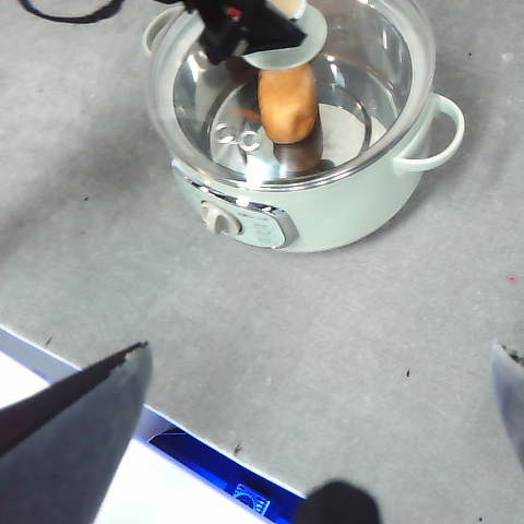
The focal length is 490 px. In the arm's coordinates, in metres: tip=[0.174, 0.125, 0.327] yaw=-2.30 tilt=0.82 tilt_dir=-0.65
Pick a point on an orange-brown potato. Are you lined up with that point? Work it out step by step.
Orange-brown potato: at (287, 100)
Spot straight below the gripper: (359, 451)
Error right in the picture ≈ -0.054 m
Error up in the picture ≈ 0.270 m
Picture right, in the arm's axes = (cos(yaw), sin(yaw)) = (cos(-2.30), sin(-2.30)) = (-0.666, -0.746)
Picture up, in the arm's axes = (-sin(yaw), cos(yaw)) = (0.746, -0.666)
Move = error right × picture right + error up × picture up = -0.054 × (-0.666, -0.746) + 0.270 × (0.746, -0.666) = (0.237, -0.140) m
Goal = tip + move = (0.174, 0.125) + (0.237, -0.140) = (0.411, -0.015) m
Length of the move = √(0.237² + (-0.140)²) = 0.275 m
Lined up (within 0.02 m)? 0.275 ≥ 0.02, so no
